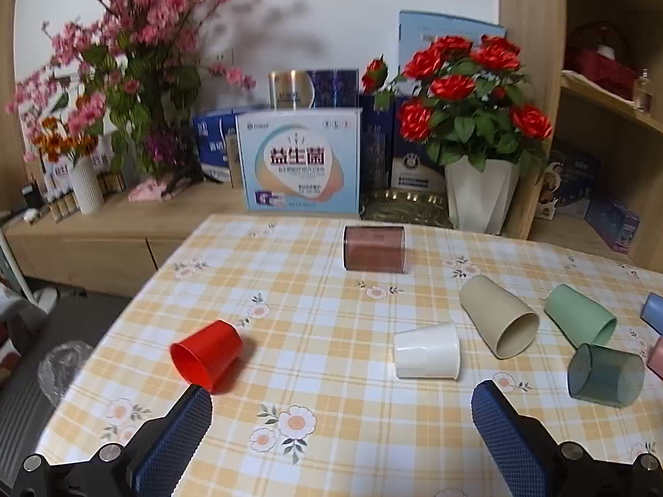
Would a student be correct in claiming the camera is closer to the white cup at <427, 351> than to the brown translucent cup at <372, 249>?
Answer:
Yes.
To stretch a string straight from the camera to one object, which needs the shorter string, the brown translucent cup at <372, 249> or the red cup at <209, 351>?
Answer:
The red cup.
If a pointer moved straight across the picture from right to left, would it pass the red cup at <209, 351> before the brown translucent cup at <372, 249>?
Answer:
No.
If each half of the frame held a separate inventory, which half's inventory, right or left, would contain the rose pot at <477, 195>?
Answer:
Right.
